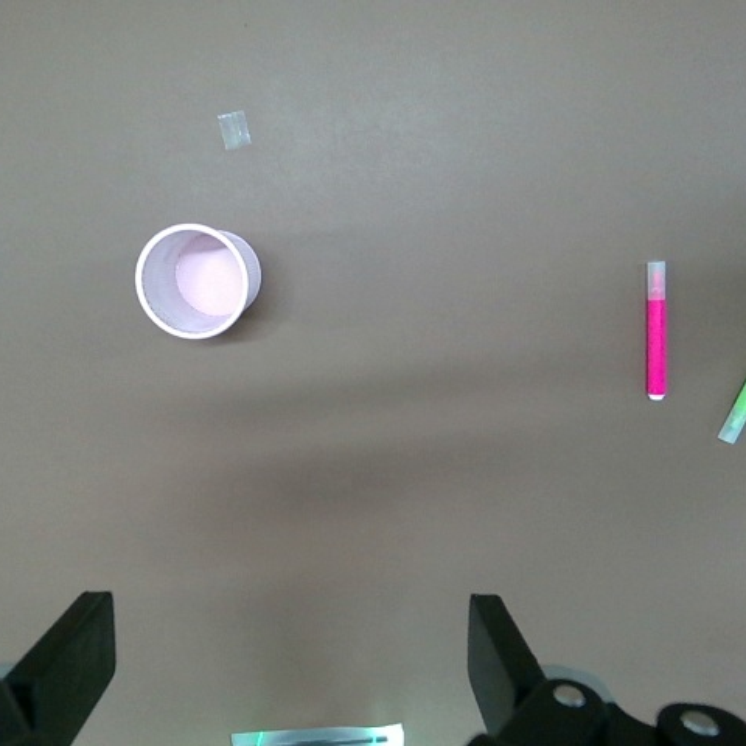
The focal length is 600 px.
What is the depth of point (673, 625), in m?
0.634
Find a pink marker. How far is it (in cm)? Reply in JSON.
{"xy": [656, 268], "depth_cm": 55.2}
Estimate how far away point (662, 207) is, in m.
0.543
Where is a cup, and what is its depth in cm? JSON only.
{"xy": [196, 271], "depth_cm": 56.0}
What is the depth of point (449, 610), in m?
0.637
